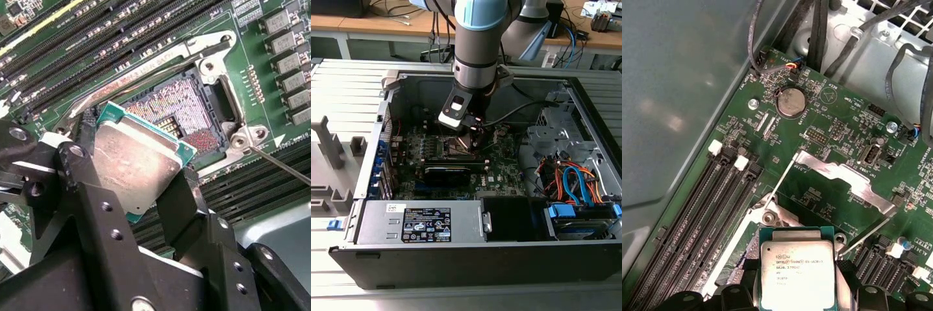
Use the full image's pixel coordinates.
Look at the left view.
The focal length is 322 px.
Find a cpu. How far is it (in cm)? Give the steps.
Location: (133, 153)
Edge pixels: (94, 146), (165, 186)
Size in pixels = √((165 − 94)² + (186 − 146)²) = 81 px
Real size ≈ 3.7 cm
Distance = focal length × real size ÷ size in pixels = 322 × 3.7 ÷ 81 = 14.7 cm
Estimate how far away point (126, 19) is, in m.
0.144
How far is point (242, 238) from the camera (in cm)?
21.1
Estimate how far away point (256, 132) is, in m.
0.176
